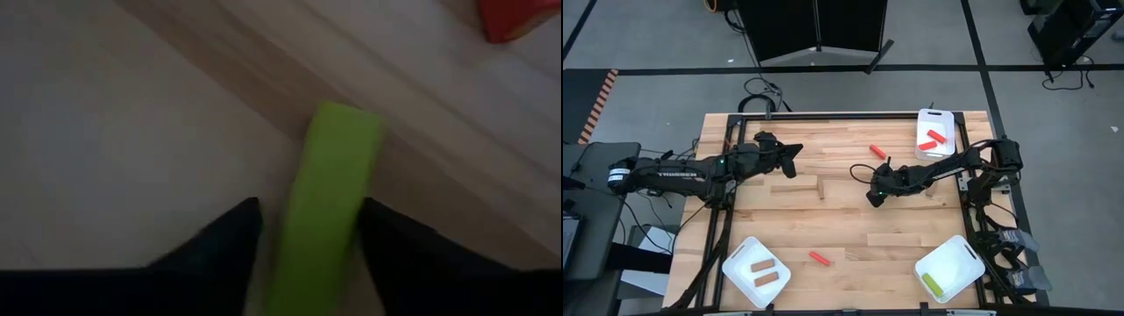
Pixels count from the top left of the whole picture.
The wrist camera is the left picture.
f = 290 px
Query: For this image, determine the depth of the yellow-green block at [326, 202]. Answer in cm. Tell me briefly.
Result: Along the camera's viewing axis, the yellow-green block at [326, 202] is 9.2cm out.
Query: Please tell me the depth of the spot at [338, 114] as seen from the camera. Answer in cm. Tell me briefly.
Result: The z-distance from the camera to the spot at [338, 114] is 9.6cm.
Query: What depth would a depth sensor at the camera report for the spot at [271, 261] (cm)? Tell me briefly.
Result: From the lens, the spot at [271, 261] is about 10.4cm away.
